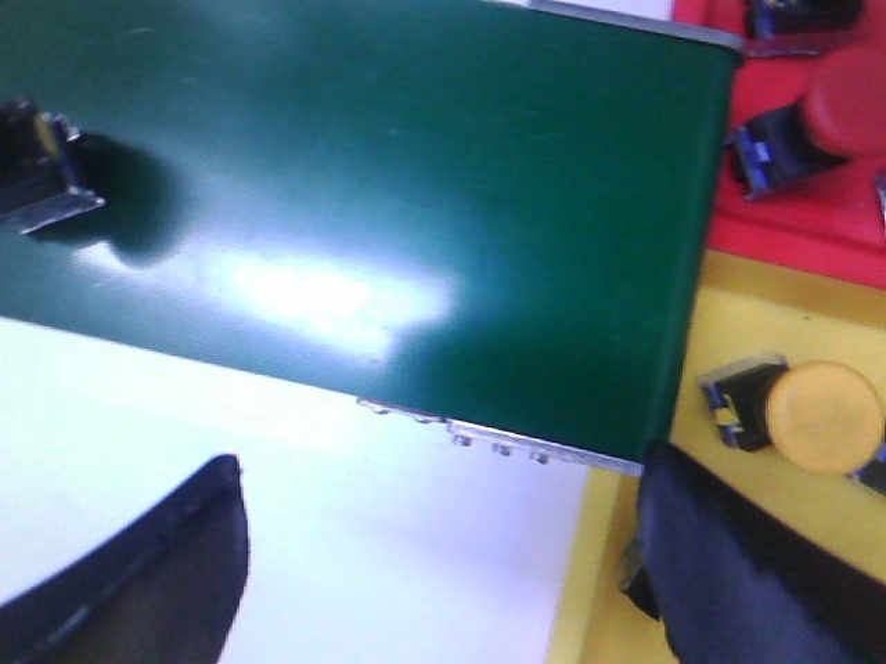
closer to the fingers: the red tray located at (820, 227) or the yellow button located at (823, 407)
=> the yellow button
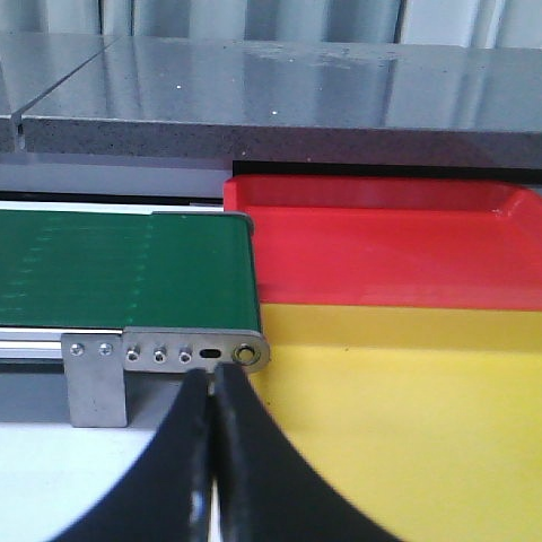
closer to the fingers: the yellow tray located at (434, 414) or the red tray located at (339, 239)
=> the yellow tray
